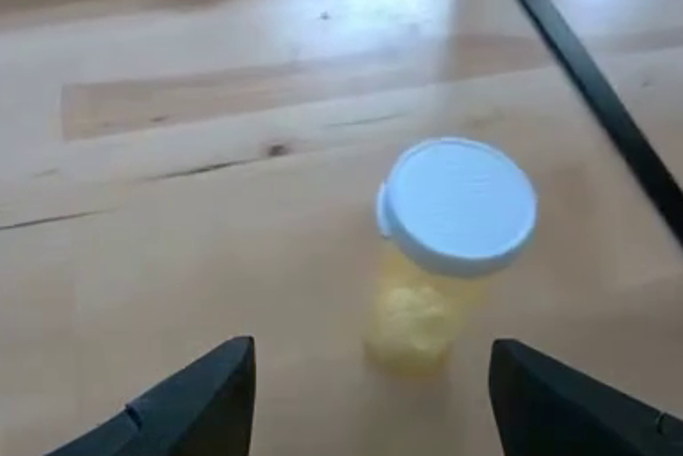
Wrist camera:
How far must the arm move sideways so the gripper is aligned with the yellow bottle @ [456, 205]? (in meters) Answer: Just about 0.012 meters right.
